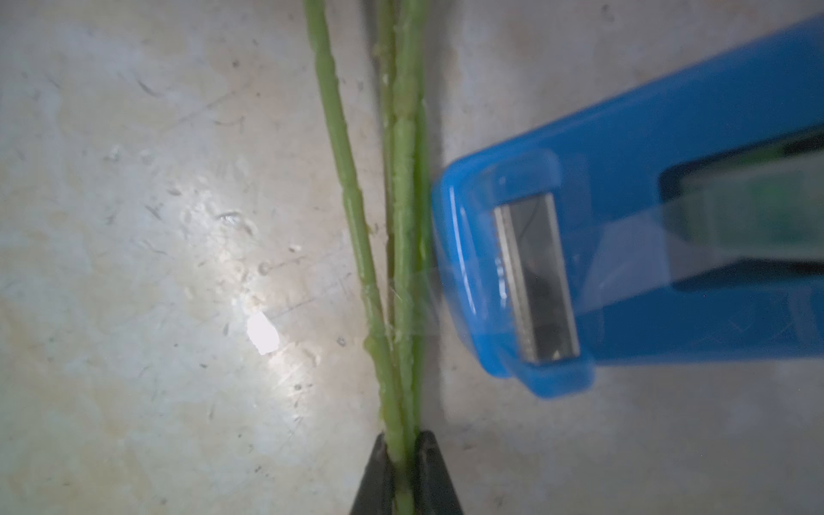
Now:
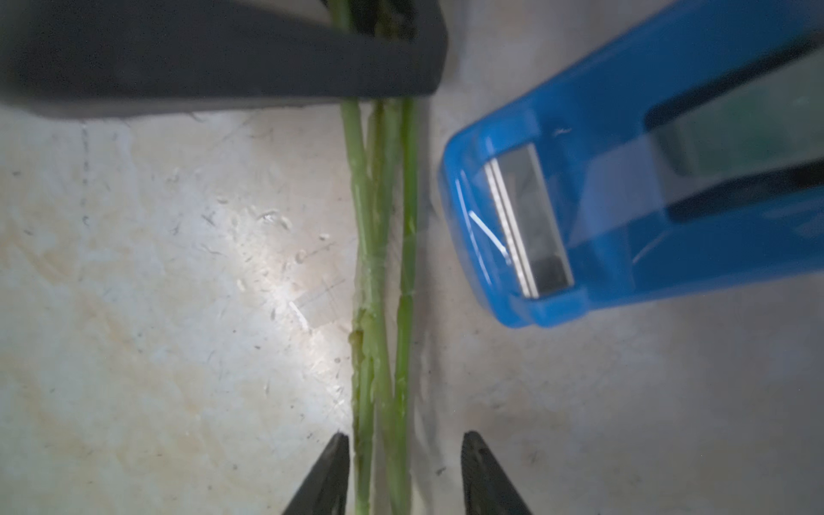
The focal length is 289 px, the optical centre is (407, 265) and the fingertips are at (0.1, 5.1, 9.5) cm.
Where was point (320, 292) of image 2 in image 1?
[284, 310]
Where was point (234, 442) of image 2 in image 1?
[165, 472]
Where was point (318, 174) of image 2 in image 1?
[294, 177]
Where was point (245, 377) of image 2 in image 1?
[185, 399]
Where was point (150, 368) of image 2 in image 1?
[63, 381]
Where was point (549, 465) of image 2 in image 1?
[516, 508]
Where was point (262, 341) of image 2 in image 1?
[210, 359]
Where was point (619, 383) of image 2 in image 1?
[591, 429]
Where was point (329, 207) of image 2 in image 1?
[304, 216]
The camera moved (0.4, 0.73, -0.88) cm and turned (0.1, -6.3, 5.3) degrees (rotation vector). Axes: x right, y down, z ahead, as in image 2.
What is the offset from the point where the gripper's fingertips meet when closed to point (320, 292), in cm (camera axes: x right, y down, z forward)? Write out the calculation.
Match in image 1: (284, 310)
Lens distortion: small
Without the rotation = (284, 310) rotated by (-0.1, 6.3, -5.3) degrees = (324, 318)
Disparity in y = 318 - 292 = 26 px
Pixels from centre = 318 - 265 = 53 px
Depth = (focal length * move down - pixels from centre * move ahead) / disparity = (289 * 0.73 - 53 * (-0.88)) / 26 = (210.97 - (-46.64)) / 26 = 257.61 / 26 = 9.9 cm
Right of the camera = (x - centre x) * depth / focal length = (320 - 407) * 9.9 / 289 = -3.0 cm
Down from the camera = (y - centre y) * depth / focal length = (292 - 265) * 9.9 / 289 = 0.9 cm
From the fingertips = (right, down, depth) - fingertips = (-3.0, 0.9, 9.9) - (0.1, 5.1, 9.5) = (-3.1, -4.2, 0.4) cm
Between the fingers? no
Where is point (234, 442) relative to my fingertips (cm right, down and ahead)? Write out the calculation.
Match in image 1: (165, 472)
Lens distortion: small
Without the rotation = (165, 472) rotated by (-0.1, 6.3, -5.3) degrees = (232, 475)
Disparity in y = 475 - 442 = 33 px
Pixels from centre = 475 - 265 = 210 px
Depth = (focal length * move down - pixels from centre * move ahead) / disparity = (289 * 0.73 - 210 * (-0.88)) / 33 = (210.97 - (-184.8)) / 33 = 395.77 / 33 = 12.0 cm
Right of the camera: about -7.2 cm
Down from the camera: about 6.8 cm
From the fingertips = (right, down, depth) - fingertips = (-7.2, 6.8, 12.0) - (0.1, 5.1, 9.5) = (-7.3, 1.7, 2.5) cm
Between the fingers? no
